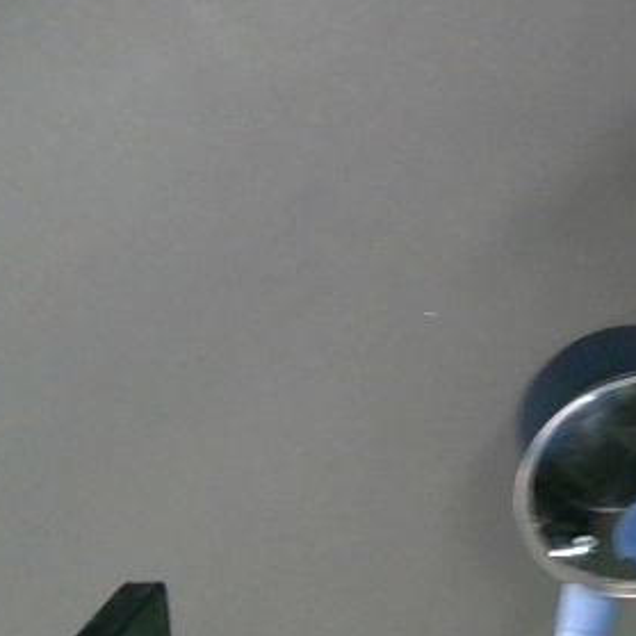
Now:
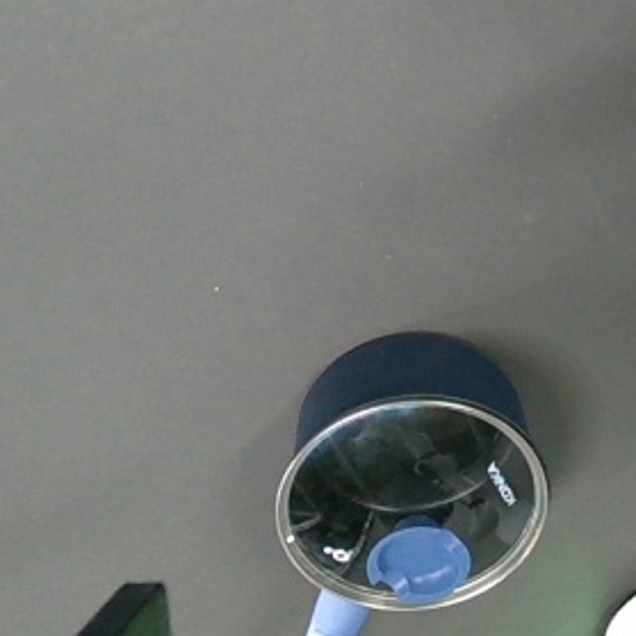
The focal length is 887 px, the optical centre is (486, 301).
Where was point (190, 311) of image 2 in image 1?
[408, 338]
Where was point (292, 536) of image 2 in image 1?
[533, 534]
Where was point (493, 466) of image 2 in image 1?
out of view
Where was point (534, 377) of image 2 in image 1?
out of view
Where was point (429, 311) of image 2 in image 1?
[625, 304]
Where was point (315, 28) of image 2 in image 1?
[491, 58]
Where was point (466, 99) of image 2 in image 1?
[631, 97]
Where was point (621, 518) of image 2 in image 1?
out of view
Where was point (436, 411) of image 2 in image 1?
out of view
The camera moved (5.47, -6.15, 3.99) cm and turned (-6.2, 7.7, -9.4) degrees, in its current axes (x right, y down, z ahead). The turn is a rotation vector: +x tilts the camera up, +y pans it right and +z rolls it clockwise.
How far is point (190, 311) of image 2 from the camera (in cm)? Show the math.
In image 1: (408, 338)
Lens distortion: small
With the camera's turn undone = (408, 338) rotated by (6.2, -7.7, 9.4) degrees = (289, 218)
Shift in x = 289 - 190 = 99 px
Pixels from centre = 289 - 486 = -197 px
Depth = (focal length · move right - pixels from centre · move ahead) / shift = (887 · 5.47 - (-197) · 3.99) / 99 = (4851.89 - (-786.03)) / 99 = 5637.92 / 99 = 56.9 cm
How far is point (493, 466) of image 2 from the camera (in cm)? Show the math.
In image 1: out of view, so can't triangulate
Depth by eye ≈ 54.5 cm
